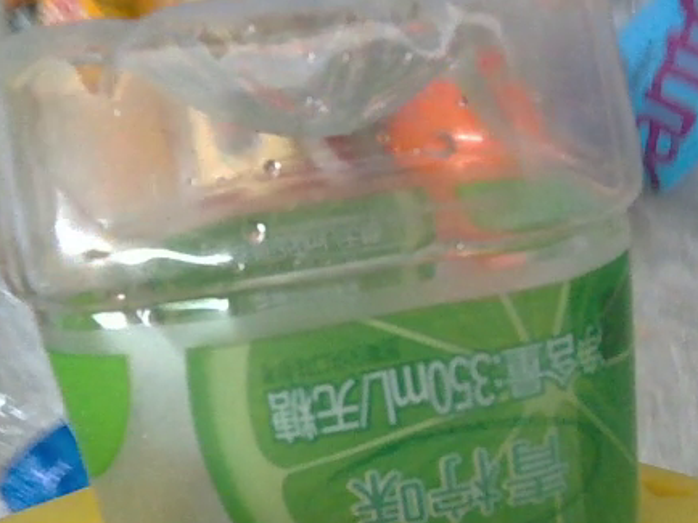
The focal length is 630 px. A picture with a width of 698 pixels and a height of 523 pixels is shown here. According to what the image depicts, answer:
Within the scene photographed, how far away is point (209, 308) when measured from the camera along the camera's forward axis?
0.055m

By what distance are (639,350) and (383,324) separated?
219 mm

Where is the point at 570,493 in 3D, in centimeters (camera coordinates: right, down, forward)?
(2.0, 2.1, 5.6)

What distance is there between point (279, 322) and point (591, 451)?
3.1cm

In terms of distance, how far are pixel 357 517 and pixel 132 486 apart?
2.1cm

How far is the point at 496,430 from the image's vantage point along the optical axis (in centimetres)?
5.4

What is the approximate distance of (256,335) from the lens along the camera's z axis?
2.13 inches

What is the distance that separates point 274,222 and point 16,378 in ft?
0.917

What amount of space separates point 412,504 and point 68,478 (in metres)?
0.193

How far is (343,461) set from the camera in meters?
0.054

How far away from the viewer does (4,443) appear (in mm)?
290

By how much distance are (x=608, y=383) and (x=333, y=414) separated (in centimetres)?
2.6

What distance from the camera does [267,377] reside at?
5.4 cm

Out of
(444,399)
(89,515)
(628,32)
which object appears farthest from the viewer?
(628,32)

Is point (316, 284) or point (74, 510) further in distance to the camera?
point (74, 510)

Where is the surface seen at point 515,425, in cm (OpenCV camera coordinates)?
(1.5, 1.4, 5.4)

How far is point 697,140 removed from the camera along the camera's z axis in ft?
0.609

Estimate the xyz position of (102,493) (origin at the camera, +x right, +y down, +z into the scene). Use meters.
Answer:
(-0.024, 0.022, 0.063)

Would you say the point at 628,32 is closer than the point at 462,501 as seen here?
No

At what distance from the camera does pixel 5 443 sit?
29.0cm

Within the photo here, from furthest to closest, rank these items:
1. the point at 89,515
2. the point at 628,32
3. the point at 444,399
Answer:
the point at 628,32, the point at 89,515, the point at 444,399

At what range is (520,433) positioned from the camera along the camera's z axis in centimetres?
5.4

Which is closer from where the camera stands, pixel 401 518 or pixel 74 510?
pixel 401 518
